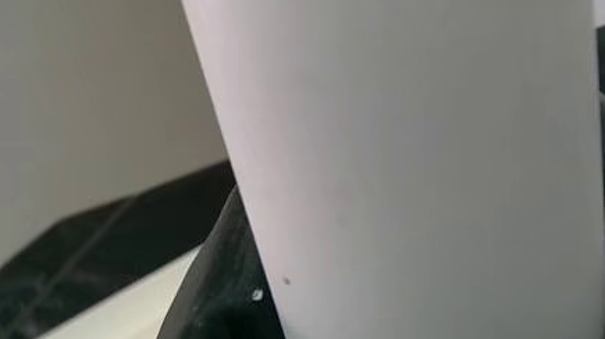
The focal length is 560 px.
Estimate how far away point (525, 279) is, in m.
0.06
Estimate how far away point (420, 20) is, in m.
0.06
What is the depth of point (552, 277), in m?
0.06
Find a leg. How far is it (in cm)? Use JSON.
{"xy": [377, 68], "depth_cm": 5.6}
